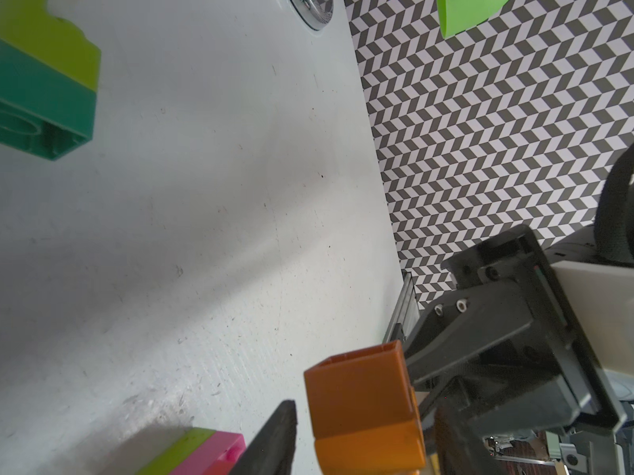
farther from camera: pixel <600, 50> than pixel <279, 133>? Return a boolean.
True
farther from camera: pixel <283, 23> than pixel <352, 242>? Return a boolean.
False
Say the depth of pixel <611, 101>. Give it in millimeters. Write numbers in words.
Four hundred twenty-five millimetres.
What's the depth to pixel <438, 56> in millimeters? Write numbers in words.
Five hundred thirty-two millimetres.
How far into the scene is pixel <585, 52>, counting from the camera in millimeters? Write numbers in words.
Four hundred twenty-five millimetres.
Kindly provide the distance between pixel <600, 50> and pixel <585, 52>. Give it in millimeters. Write numbers in words.
Twenty-one millimetres.
How far are pixel <279, 133> and pixel <438, 56> from each other in millimeters? Write numbers in words.
Four hundred fifty-one millimetres.
